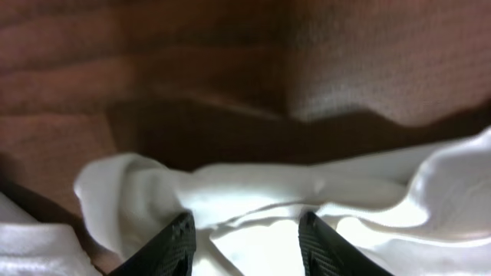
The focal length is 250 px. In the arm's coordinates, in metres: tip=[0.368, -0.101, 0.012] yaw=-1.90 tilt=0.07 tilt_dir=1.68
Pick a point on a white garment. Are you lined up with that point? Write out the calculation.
White garment: pixel (418, 227)
Going straight down, the gripper lands at: (246, 211)
Offset right in the picture ≈ 0.069 m
Offset up in the picture ≈ -0.002 m
Picture right, in the arm's axes = (cos(yaw), sin(yaw)) = (cos(-1.90), sin(-1.90)) = (-0.323, -0.946)
Picture up, in the arm's axes = (-sin(yaw), cos(yaw)) = (0.946, -0.323)
Move = offset right × picture right + offset up × picture up = 0.069 × (-0.323, -0.946) + (-0.002) × (0.946, -0.323) = (-0.024, -0.065) m
Target = tip + move = (0.368, -0.101) + (-0.024, -0.065) = (0.344, -0.166) m
Length of the move = √((-0.024)² + (-0.065)²) = 0.069 m
Lined up (within 0.02 m)? 0.069 ≥ 0.02, so no
